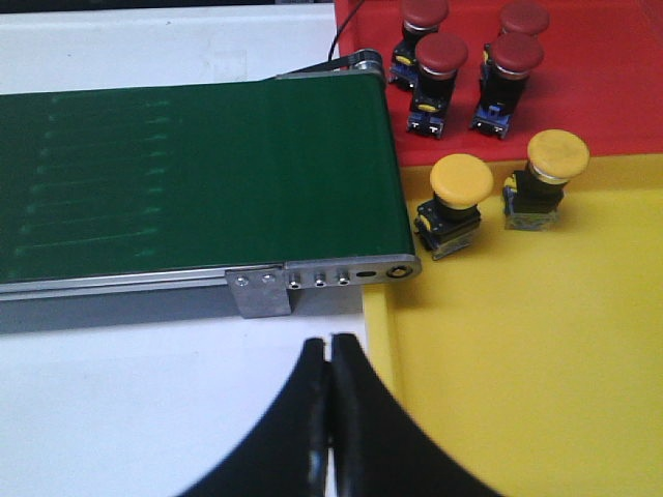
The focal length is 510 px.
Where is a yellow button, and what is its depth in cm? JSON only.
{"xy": [461, 178], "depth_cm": 31.0}
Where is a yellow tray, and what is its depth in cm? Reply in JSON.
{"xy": [521, 347], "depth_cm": 33.4}
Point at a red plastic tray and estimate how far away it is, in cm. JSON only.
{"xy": [595, 88], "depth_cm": 45.5}
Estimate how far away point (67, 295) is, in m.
0.29
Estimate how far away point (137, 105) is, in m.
0.35
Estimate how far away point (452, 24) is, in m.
0.50
